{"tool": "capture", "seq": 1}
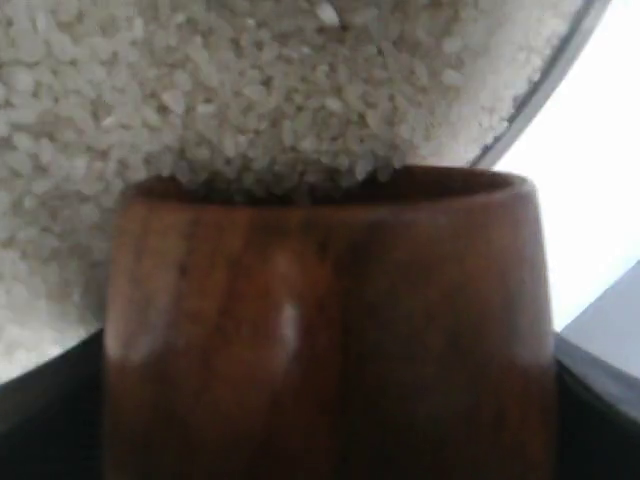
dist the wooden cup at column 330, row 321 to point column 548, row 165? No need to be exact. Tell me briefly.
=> Straight line: 20 cm.
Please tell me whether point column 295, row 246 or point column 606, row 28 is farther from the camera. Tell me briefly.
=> Point column 606, row 28 lies farther out.
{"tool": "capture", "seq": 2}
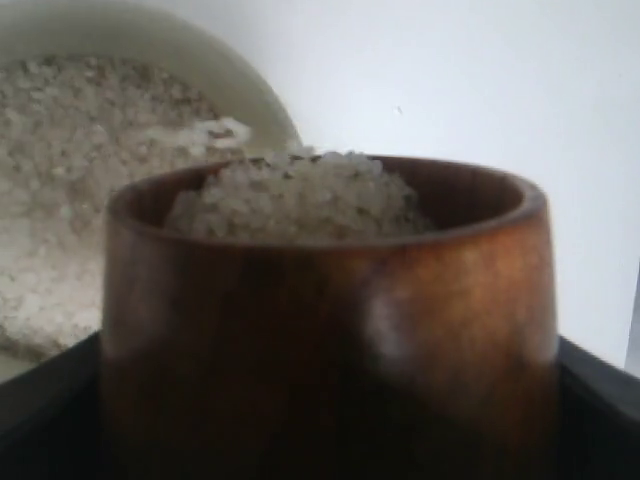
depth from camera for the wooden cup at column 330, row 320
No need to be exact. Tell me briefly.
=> The depth is 6 cm.
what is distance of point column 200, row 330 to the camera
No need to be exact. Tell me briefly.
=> Around 6 cm.
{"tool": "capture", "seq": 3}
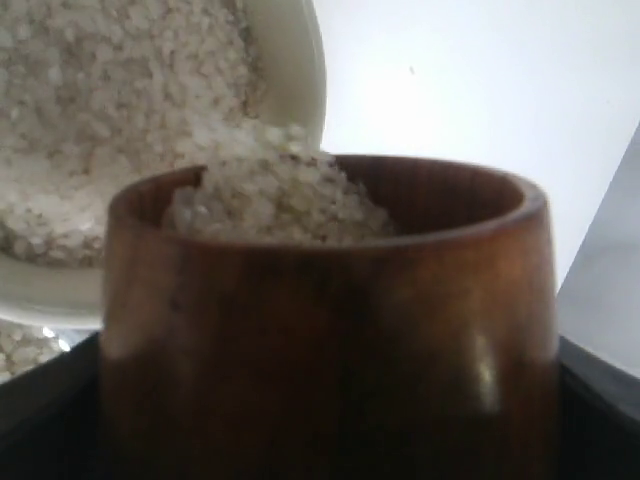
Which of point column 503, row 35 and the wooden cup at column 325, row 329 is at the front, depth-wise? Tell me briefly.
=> Pretty sure it's the wooden cup at column 325, row 329.
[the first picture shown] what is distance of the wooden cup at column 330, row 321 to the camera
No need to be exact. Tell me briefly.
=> Close to 6 cm.
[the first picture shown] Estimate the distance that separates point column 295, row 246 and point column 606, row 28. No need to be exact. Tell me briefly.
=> Around 18 cm, point to point.
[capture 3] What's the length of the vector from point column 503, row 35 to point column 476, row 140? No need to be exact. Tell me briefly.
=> Straight line: 7 cm.
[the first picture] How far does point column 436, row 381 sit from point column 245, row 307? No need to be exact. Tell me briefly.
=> Close to 3 cm.
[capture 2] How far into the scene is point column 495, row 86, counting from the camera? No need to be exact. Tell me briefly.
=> Roughly 34 cm.
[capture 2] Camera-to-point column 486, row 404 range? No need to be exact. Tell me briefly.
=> Close to 7 cm.
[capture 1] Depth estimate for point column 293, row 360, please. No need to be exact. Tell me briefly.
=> Looks like 6 cm.
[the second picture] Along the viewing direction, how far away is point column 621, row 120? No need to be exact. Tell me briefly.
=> About 45 cm from the camera.
